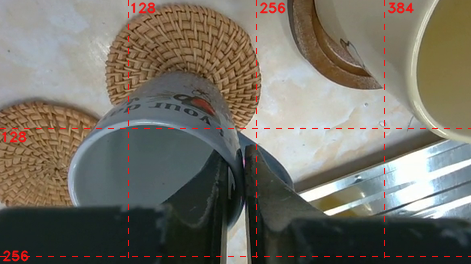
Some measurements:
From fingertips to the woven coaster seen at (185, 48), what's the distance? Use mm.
77mm.
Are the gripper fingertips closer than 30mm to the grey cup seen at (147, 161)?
Nope.
